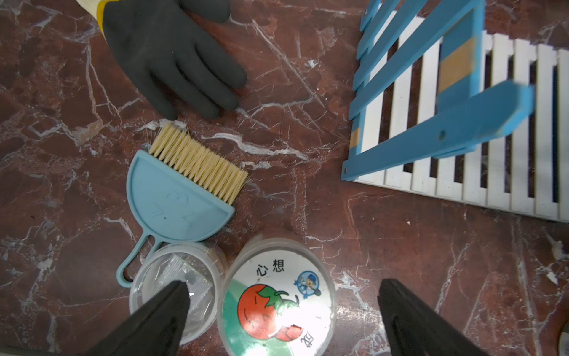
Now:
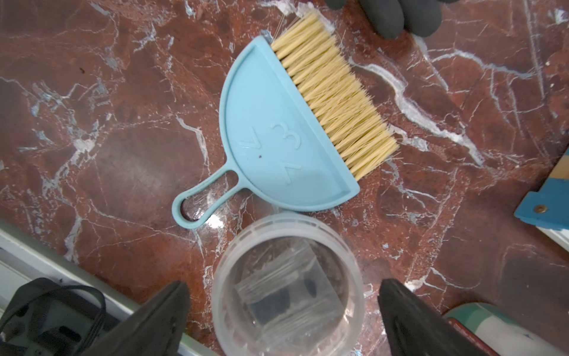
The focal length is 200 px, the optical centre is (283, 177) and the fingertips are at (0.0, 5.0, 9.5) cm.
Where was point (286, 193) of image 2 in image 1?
[190, 232]
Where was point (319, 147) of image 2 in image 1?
[199, 196]
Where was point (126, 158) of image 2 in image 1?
[77, 259]
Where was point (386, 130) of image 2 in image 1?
[238, 166]
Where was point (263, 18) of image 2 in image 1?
[140, 137]
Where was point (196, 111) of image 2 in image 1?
[116, 208]
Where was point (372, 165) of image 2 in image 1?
[236, 191]
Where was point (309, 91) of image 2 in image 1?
[180, 166]
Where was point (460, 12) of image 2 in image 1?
[255, 85]
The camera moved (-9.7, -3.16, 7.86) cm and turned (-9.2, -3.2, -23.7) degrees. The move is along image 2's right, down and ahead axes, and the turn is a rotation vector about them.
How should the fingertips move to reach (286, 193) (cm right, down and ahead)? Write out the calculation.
In image 1: (190, 232)
Lens distortion: small
Without the rotation = (190, 232) rotated by (9.2, 3.2, 23.7) degrees = (197, 161)
Shift in x = 197 − 286 = -89 px
Pixels from centre = 197 − 283 = -86 px
Depth = (focal length × move right − pixels from centre × move ahead) ÷ shift = (200 × (-9.7) − (-86) × 7.86) ÷ (-89) = (-1940 − (-675.96)) ÷ (-89) = -1264.04 ÷ (-89) = 14.2 cm
Right of the camera = (x − centre x) × depth ÷ focal length = (286 − 283) × 14.2 ÷ 200 = 0.2 cm
Down from the camera = (y − centre y) × depth ÷ focal length = (193 − 177) × 14.2 ÷ 200 = 1.1 cm
Offset = (right, down, depth) − fingertips = (0.2, 1.1, 14.2) − (0.0, 5.0, 9.5) = (0.2, -3.9, 4.7) cm
Between the fingers? no
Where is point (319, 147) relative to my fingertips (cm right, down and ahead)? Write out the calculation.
In image 1: (199, 196)
Lens distortion: small
Without the rotation = (199, 196) rotated by (9.2, 3.2, 23.7) degrees = (217, 132)
Shift in x = 217 − 319 = -102 px
Pixels from centre = 217 − 283 = -66 px
Depth = (focal length × move right − pixels from centre × move ahead) ÷ shift = (200 × (-9.7) − (-66) × 7.86) ÷ (-102) = (-1940 − (-518.76)) ÷ (-102) = -1421.24 ÷ (-102) = 13.9 cm
Right of the camera ≈ 2.5 cm
Down from the camera ≈ -1.9 cm
Offset = (right, down, depth) − fingertips = (2.5, -1.9, 13.9) − (0.0, 5.0, 9.5) = (2.5, -6.9, 4.4) cm
Between the fingers? no
